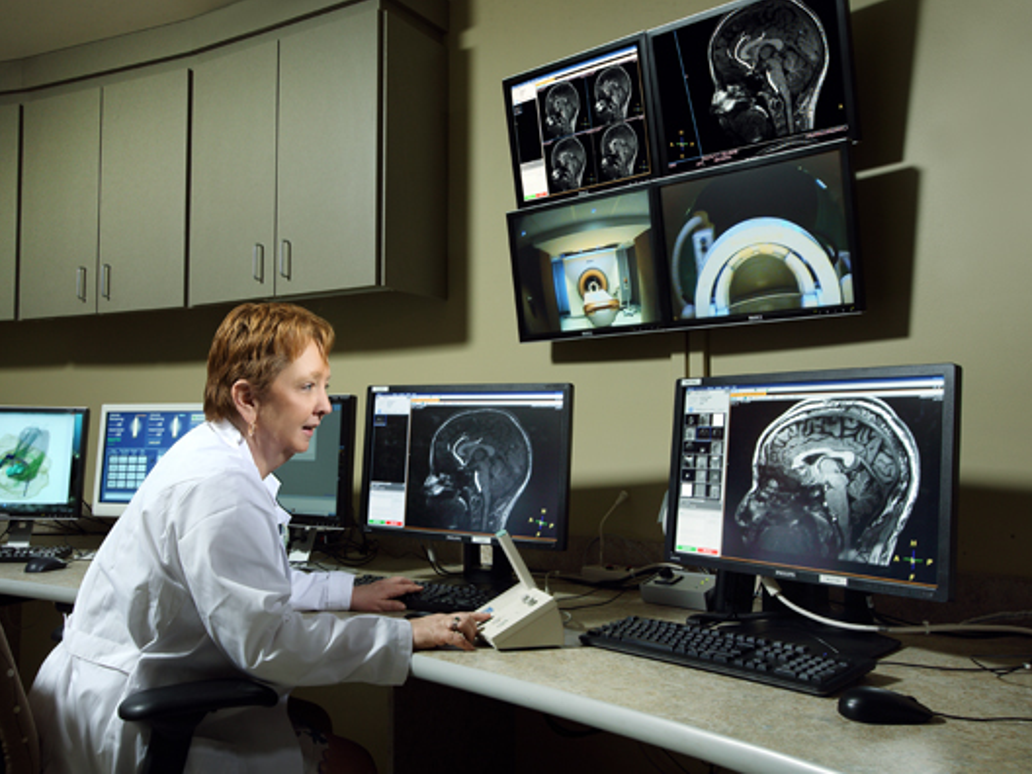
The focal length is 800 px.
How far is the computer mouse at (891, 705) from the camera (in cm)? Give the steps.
Edge pixels: (837, 701), (934, 713)
True size ≈ 12.1 cm
Size in the image = √((934 - 837)² + (713 - 701)²) = 98 px
Distance from the camera = focal length · true size / size in the image = 800 · 12.1 / 98 = 98.8 cm
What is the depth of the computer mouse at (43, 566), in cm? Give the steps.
Edge pixels: (25, 566), (67, 564)
True size ≈ 11.5 cm
Size in the image = √((67 - 25)² + (566 - 564)²) = 42 px
Distance from the camera = focal length · true size / size in the image = 800 · 11.5 / 42 = 219.0 cm
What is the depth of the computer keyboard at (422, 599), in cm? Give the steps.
Edge pixels: (354, 579), (503, 592)
True size ≈ 30.4 cm
Size in the image = √((503 - 354)² + (592 - 579)²) = 150 px
Distance from the camera = focal length · true size / size in the image = 800 · 30.4 / 150 = 162.1 cm
